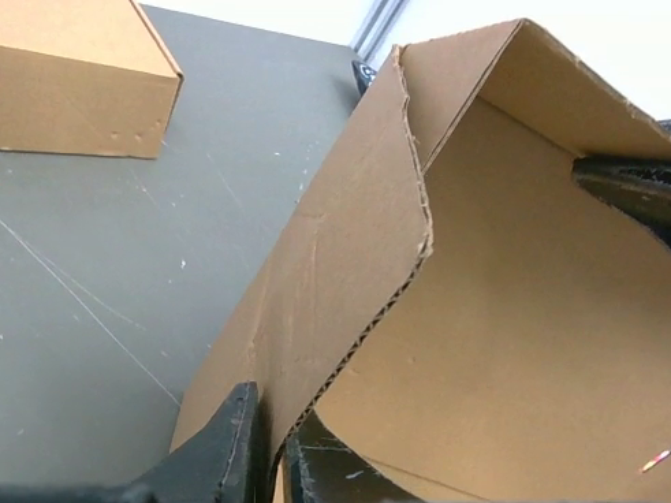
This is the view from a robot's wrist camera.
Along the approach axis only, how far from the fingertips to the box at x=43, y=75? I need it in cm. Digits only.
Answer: 21.5
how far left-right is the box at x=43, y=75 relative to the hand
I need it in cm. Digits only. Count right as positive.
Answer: -12.6
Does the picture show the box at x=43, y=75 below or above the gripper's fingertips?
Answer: above
